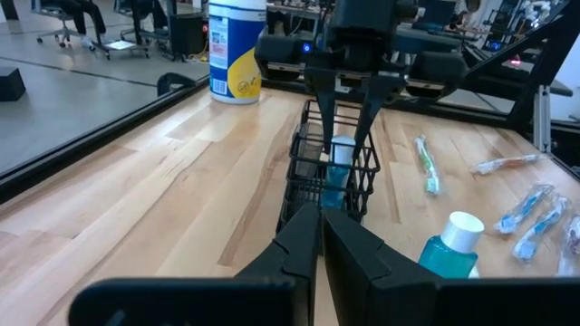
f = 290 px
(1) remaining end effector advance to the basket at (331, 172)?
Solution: 0.166 meters
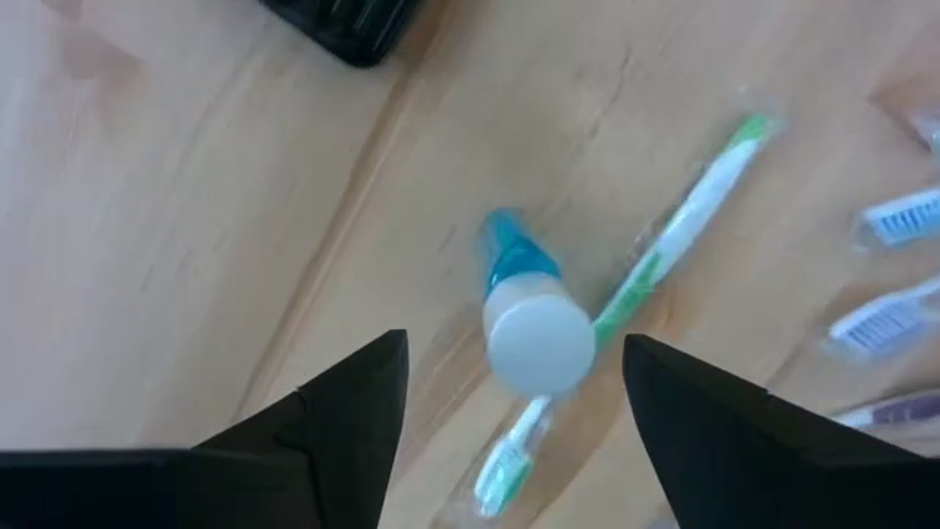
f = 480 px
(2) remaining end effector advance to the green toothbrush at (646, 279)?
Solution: 0.075 meters
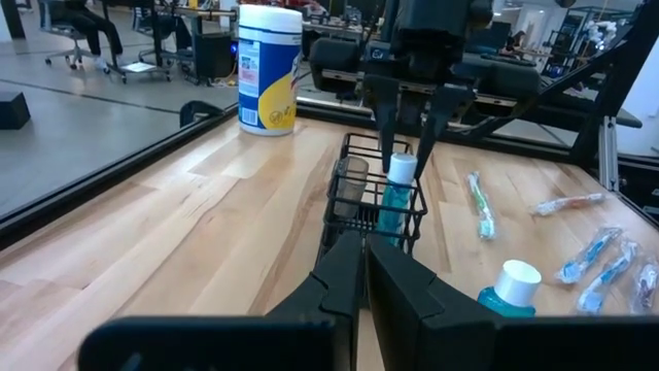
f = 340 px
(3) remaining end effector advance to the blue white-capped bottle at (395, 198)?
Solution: 0.172 meters
